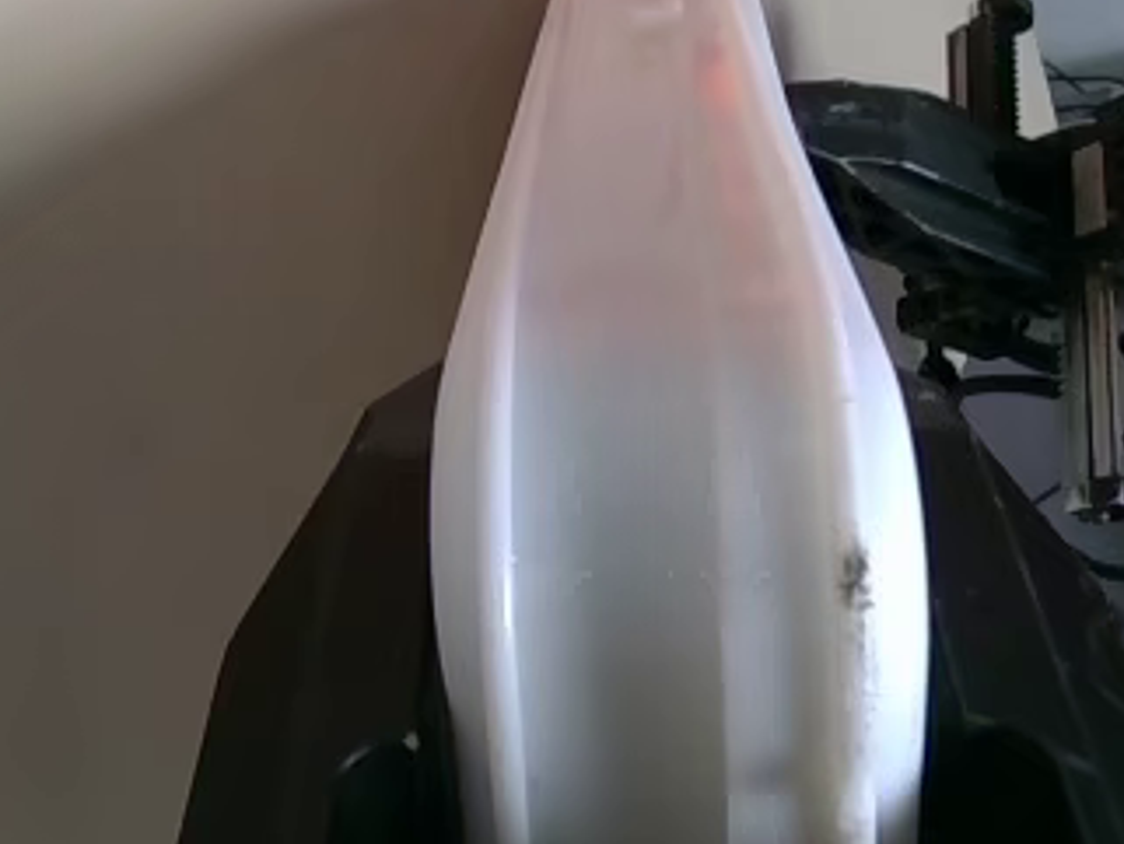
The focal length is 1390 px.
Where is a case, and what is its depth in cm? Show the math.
Position in the image: (684, 383)
Edge pixels: (430, 455), (909, 417)
Span in pixels = √((909 - 430)² + (455 - 417)²) = 481 px
Actual span ≈ 2.9 cm
Distance from the camera = focal length · actual span / span in pixels = 1390 · 2.9 / 481 = 8.4 cm
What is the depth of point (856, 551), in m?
0.077
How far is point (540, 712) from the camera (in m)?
0.080
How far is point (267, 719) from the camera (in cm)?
7.9
